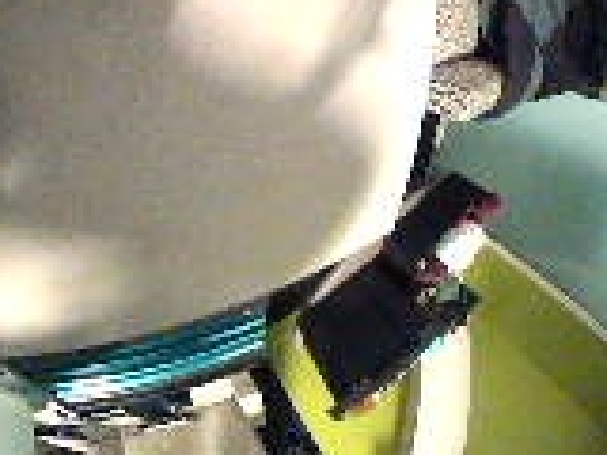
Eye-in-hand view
closer to camera: the spot at (487, 142) or the spot at (195, 244)? The spot at (195, 244)
Any idea how far the spot at (187, 187) is from the spot at (426, 161)? Roughly is fine. 2032 millimeters
Guess how far the spot at (441, 202) is from the lens. Roughly is fine. 898 millimeters
The spot at (407, 218) further away than the spot at (426, 161)? No
